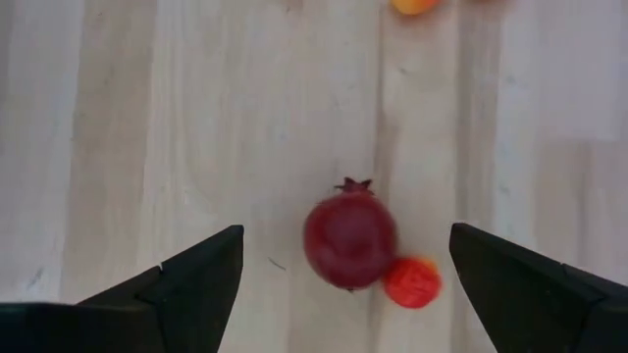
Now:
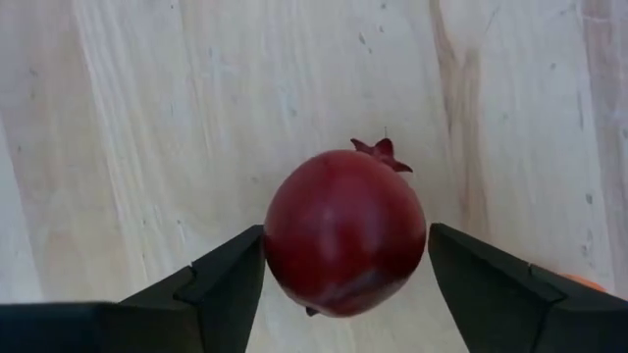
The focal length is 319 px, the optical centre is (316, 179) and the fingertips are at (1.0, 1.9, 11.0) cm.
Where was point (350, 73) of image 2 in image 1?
[323, 122]
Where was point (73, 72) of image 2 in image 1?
[140, 77]
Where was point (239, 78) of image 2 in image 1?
[253, 112]
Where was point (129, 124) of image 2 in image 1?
[169, 128]
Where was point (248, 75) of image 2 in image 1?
[259, 112]
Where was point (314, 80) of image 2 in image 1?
[300, 123]
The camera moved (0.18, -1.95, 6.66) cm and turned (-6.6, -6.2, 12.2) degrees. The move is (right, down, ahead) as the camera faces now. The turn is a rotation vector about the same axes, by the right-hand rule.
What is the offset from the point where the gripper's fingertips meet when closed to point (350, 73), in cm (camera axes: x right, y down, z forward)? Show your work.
Match in image 1: (323, 122)
Lens distortion: small
Corrected for the turn = (323, 122) rotated by (6.6, 6.2, -12.2) degrees = (342, 79)
Parallax in x = 342 − 350 = -8 px, too small to triangulate
Depth by eye ≈ 11.7 cm
Right of the camera = (x − centre x) × depth / focal length = (350 − 316) × 11.7 / 319 = 1.2 cm
Down from the camera = (y − centre y) × depth / focal length = (73 − 179) × 11.7 / 319 = -3.9 cm
Offset = (right, down, depth) − fingertips = (1.2, -3.9, 11.7) − (1.0, 1.9, 11.0) = (0.2, -5.8, 0.7) cm
Would closing now pinch that exact spot? no
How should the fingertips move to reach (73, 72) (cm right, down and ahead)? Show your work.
Match in image 1: (140, 77)
Lens distortion: small
Corrected for the turn = (140, 77) rotated by (6.6, 6.2, -12.2) degrees = (156, 78)
Parallax in x = 156 − 73 = 83 px
Pixels from centre = 156 − 316 = -160 px
Depth = (focal length × move right − pixels from centre × move ahead) / parallax = (319 × 0.18 − (-160) × 6.66) / 83 = (57.42 − (-1065.6)) / 83 = 1123.02 / 83 = 13.5 cm
Right of the camera ≈ -10.4 cm
Down from the camera ≈ -4.7 cm
Offset = (right, down, depth) − fingertips = (-10.4, -4.7, 13.5) − (1.0, 1.9, 11.0) = (-11.4, -6.6, 2.5) cm
Would closing now pinch that exact spot? no
